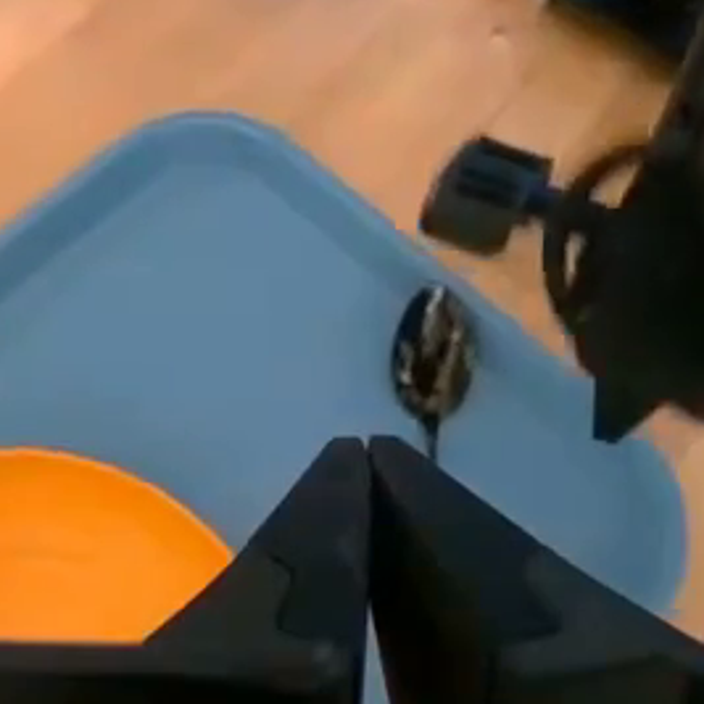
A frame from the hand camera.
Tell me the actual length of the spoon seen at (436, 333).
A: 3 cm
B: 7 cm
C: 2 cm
B
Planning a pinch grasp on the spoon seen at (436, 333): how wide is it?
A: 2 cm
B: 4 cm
B
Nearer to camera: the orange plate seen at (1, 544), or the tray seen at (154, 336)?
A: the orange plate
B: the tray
A
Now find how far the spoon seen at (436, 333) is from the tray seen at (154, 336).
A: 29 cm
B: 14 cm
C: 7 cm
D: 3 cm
B
